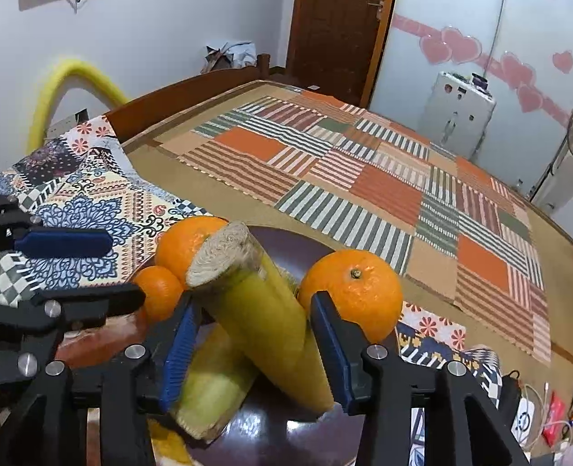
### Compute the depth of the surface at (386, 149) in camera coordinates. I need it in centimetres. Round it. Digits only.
84

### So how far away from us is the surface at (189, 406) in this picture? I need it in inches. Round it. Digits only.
4

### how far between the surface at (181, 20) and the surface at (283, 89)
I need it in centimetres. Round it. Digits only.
83

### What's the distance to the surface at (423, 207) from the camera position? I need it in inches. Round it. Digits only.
26

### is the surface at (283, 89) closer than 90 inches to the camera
Yes

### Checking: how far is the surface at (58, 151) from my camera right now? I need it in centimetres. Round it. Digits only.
45

